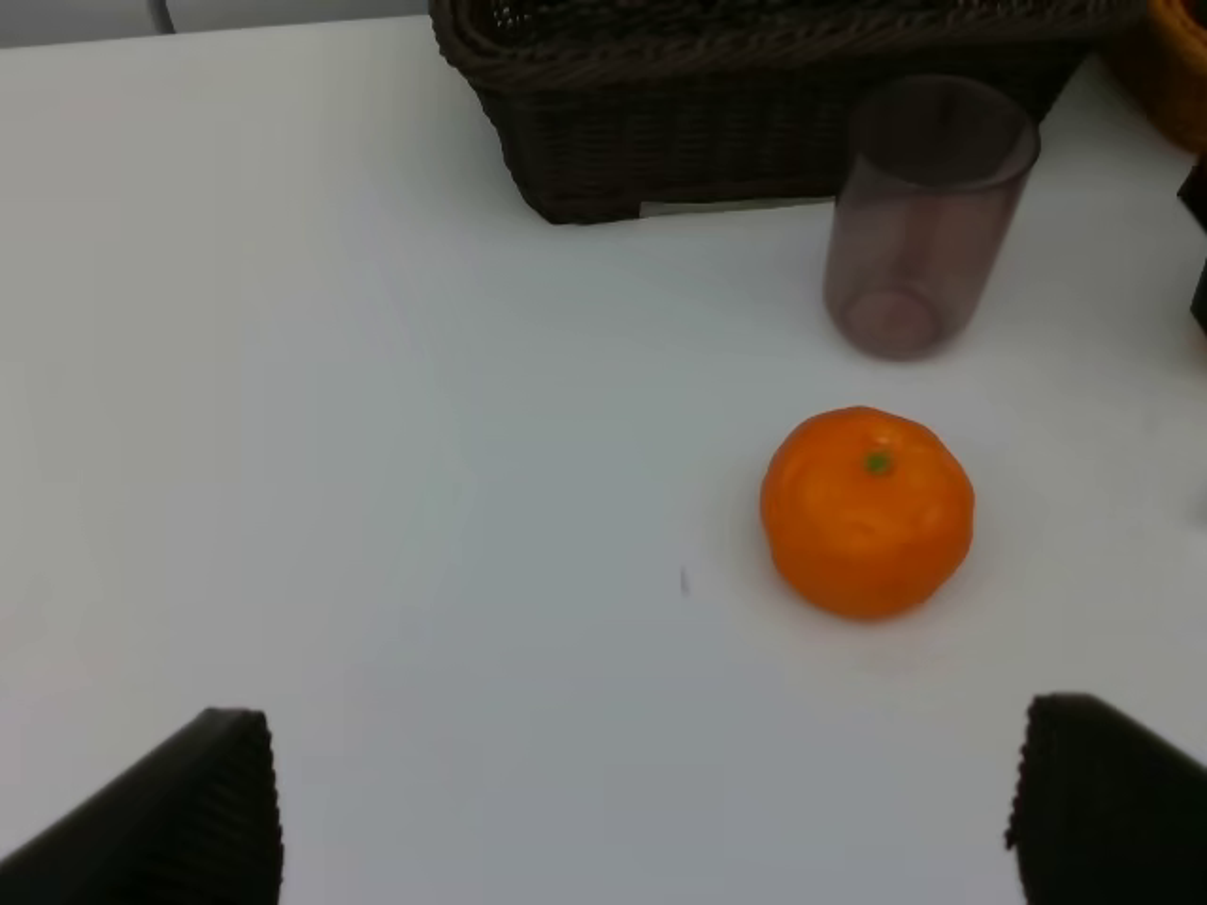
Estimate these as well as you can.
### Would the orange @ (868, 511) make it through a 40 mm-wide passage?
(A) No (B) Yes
A

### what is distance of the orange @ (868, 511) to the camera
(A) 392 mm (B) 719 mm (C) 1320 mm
A

